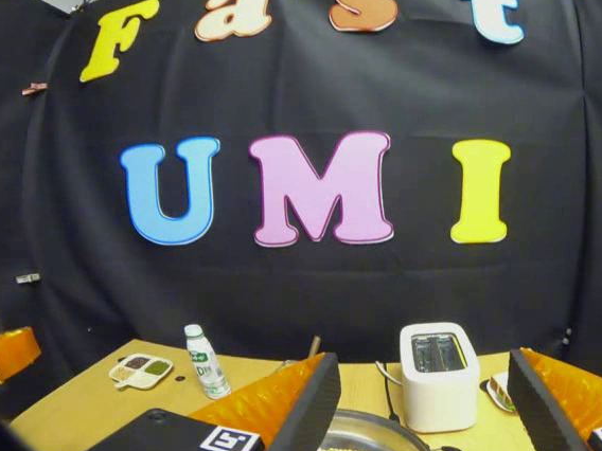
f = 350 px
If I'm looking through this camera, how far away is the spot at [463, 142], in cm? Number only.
80.8

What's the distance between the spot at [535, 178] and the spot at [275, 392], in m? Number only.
0.966

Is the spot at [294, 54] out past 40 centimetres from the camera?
yes

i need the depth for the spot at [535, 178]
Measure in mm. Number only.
782

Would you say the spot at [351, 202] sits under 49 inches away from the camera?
yes

